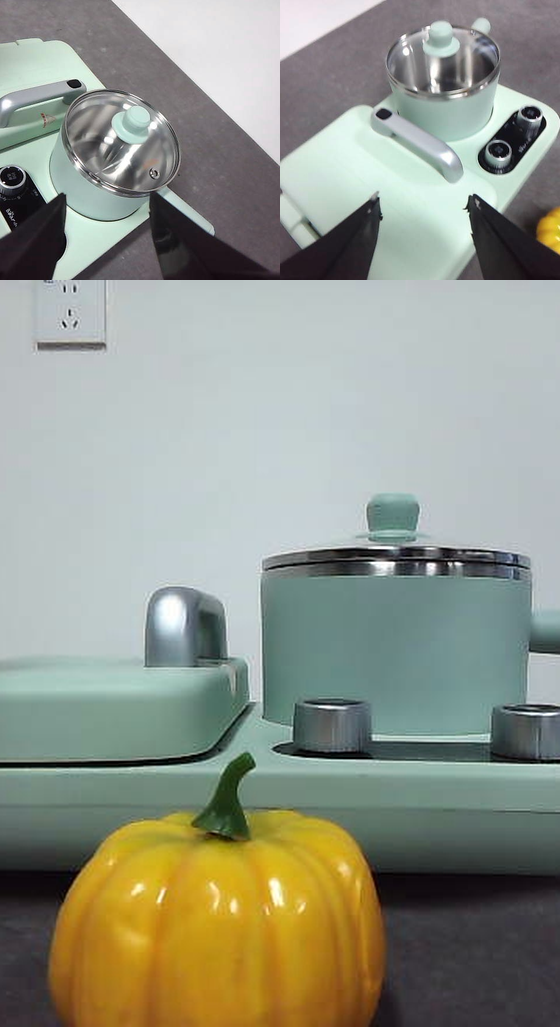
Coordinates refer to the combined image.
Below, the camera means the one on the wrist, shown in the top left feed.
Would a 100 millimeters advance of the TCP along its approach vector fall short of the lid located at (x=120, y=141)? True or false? true
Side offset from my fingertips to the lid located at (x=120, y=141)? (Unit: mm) right: 16
